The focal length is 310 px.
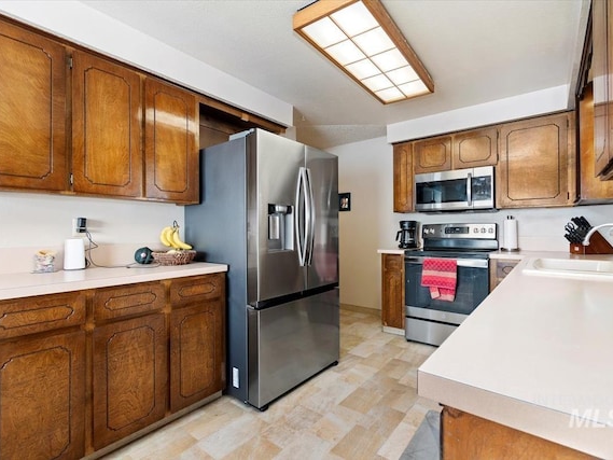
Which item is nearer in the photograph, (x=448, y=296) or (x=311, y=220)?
(x=311, y=220)

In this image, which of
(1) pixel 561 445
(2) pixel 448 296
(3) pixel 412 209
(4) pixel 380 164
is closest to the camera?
(1) pixel 561 445

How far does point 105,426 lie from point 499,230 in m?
3.66

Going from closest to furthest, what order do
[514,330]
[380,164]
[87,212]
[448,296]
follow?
1. [514,330]
2. [87,212]
3. [448,296]
4. [380,164]

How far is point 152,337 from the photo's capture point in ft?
5.99

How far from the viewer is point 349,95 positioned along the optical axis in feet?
9.60

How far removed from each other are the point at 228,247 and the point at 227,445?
1.17 m

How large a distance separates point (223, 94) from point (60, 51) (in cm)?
103

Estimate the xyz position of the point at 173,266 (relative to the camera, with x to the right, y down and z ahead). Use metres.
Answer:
(-0.88, 0.25, 2.10)

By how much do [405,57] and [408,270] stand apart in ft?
6.60

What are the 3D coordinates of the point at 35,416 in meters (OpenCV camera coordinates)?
(-1.20, 0.83, 1.42)

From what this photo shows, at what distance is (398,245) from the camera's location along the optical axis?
4007 millimetres

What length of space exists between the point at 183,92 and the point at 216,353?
191 cm

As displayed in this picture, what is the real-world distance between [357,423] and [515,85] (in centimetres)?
305

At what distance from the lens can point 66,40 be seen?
1806 mm

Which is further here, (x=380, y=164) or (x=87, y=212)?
(x=380, y=164)

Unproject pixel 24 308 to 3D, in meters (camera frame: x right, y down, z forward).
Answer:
(-1.21, 0.34, 1.38)

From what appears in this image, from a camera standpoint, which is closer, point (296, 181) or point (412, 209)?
point (296, 181)

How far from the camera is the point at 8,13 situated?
1.59 meters

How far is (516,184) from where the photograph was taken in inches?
116

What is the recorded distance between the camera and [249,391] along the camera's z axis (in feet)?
6.75

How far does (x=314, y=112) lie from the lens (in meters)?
3.35

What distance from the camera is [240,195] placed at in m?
2.10
